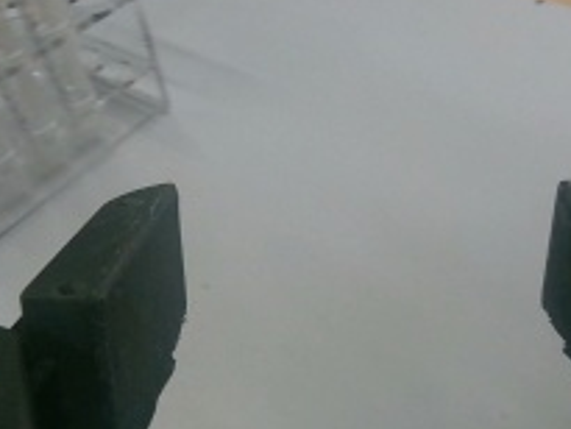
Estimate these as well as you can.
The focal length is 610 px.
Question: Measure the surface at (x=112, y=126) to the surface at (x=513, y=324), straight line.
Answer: approximately 22.2 cm

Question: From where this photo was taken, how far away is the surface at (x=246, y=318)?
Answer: approximately 24.1 cm

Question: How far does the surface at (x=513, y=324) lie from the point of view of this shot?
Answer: approximately 22.6 cm

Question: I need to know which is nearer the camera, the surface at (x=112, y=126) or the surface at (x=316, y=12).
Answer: the surface at (x=112, y=126)

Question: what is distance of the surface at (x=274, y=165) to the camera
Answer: approximately 30.0 cm

